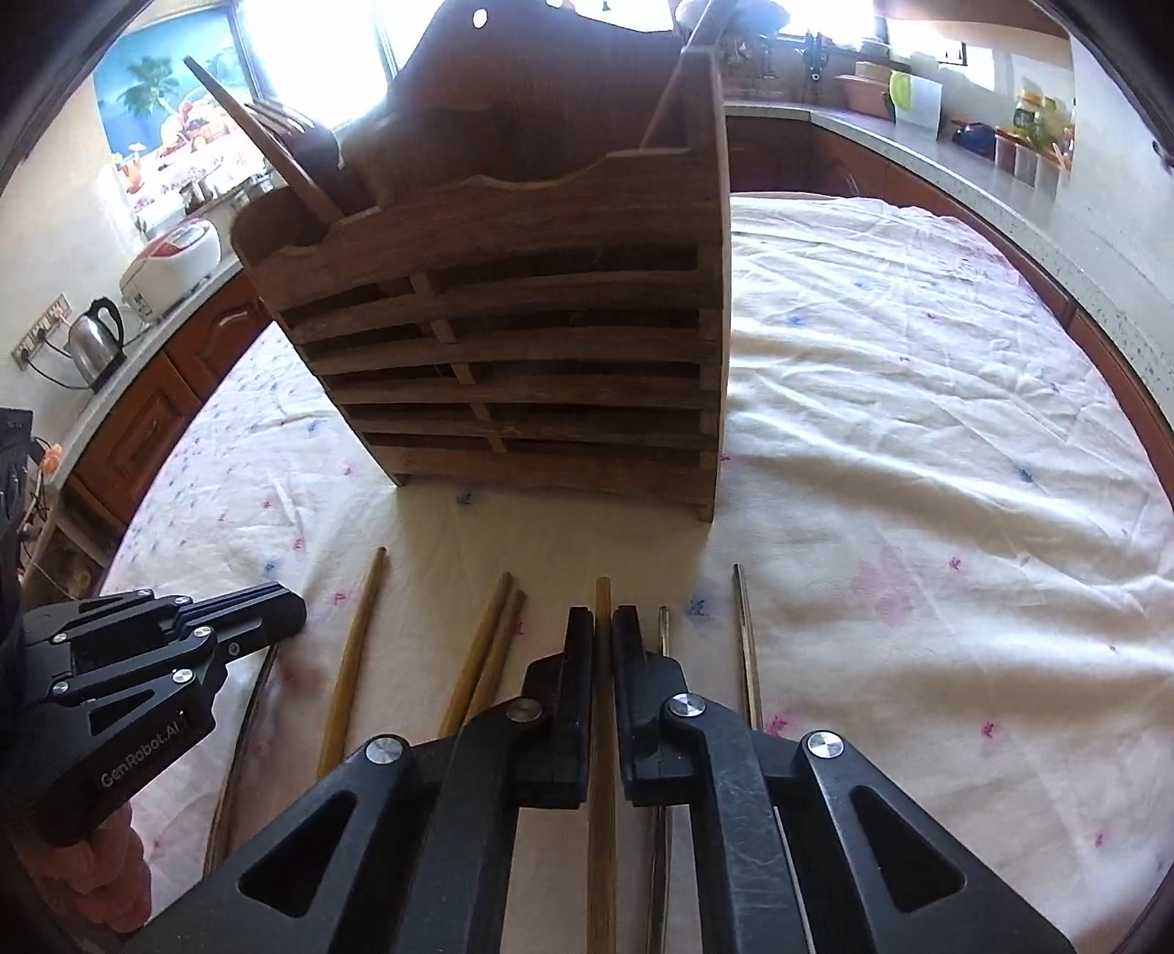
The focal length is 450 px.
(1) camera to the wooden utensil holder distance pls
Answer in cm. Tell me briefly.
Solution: 10.5 cm from the camera.
